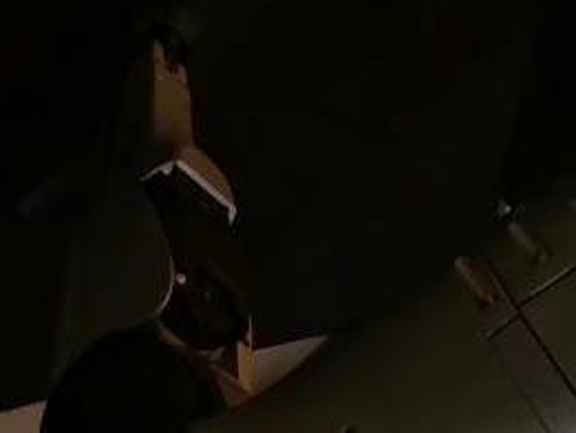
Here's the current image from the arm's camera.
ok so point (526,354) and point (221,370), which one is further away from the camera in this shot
point (221,370)
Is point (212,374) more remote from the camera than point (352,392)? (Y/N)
Y
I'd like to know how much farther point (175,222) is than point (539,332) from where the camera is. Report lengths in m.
0.186
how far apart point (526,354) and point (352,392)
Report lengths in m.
0.057
